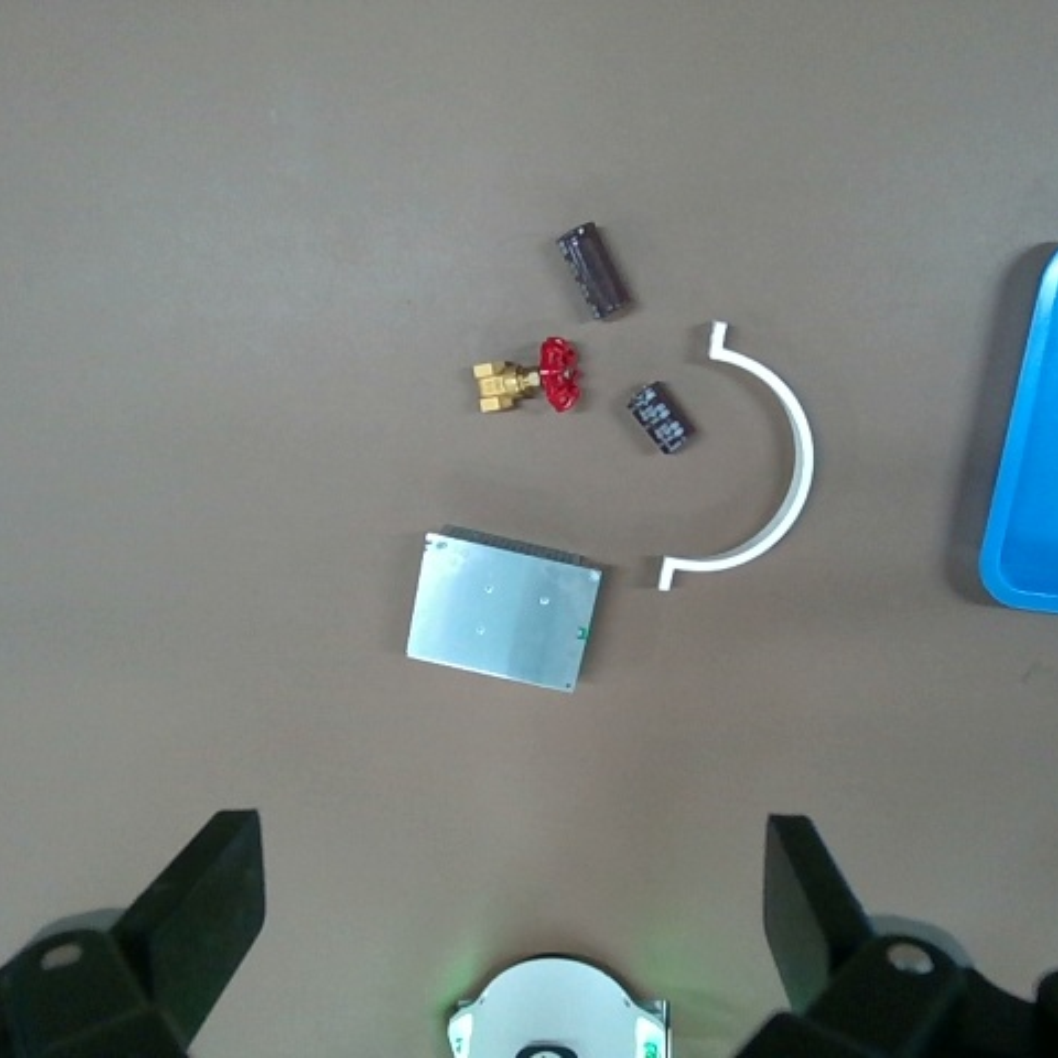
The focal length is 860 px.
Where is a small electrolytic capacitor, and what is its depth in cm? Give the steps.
Pixel: (600, 285)
Edges: (574, 229), (615, 312)
Span in the image = √((615 − 574)² + (312 − 229)²) = 93 px
Real span ≈ 6.3 cm
Distance from the camera = focal length × real span / span in the image = 860 × 6.3 / 93 = 58.3 cm
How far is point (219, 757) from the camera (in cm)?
71.3
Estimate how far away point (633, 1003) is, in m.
0.744
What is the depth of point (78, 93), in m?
0.602
